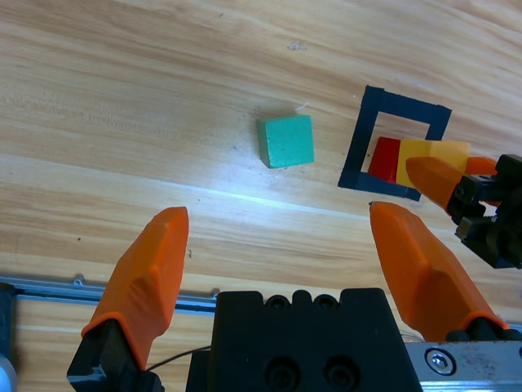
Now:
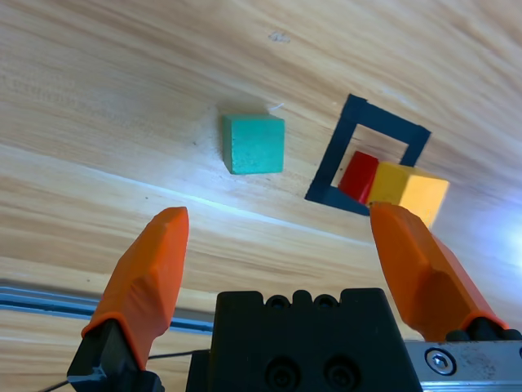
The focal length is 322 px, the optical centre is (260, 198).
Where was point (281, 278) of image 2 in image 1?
[325, 262]
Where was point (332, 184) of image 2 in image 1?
[362, 170]
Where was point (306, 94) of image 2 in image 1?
[327, 91]
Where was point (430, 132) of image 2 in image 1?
[450, 110]
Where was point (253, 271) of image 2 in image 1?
[298, 258]
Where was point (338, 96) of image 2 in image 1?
[356, 89]
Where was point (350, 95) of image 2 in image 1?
[367, 87]
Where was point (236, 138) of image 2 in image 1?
[270, 136]
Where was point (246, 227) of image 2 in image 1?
[288, 217]
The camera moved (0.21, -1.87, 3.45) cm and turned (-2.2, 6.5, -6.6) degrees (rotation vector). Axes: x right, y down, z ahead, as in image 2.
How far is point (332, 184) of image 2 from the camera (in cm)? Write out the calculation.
Match in image 1: (362, 170)
Lens distortion: small
Corrected for the turn = (362, 170) rotated by (2.2, -6.5, 6.6) degrees = (327, 168)
Disparity in y = 168 - 184 = -16 px
Pixels from centre = 168 - 198 = -30 px
Depth = (focal length * move down - pixels from centre * move ahead) / disparity = (322 * (-1.87) - (-30) * 3.45) / (-16) = (-602.14 - (-103.5)) / (-16) = -498.64 / (-16) = 31.2 cm
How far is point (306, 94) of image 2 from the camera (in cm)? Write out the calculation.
Match in image 1: (327, 91)
Lens distortion: small
Corrected for the turn = (327, 91) rotated by (2.2, -6.5, 6.6) degrees = (303, 86)
Disparity in y = 86 - 94 = -8 px, too small to triangulate
Depth: about 27.2 cm
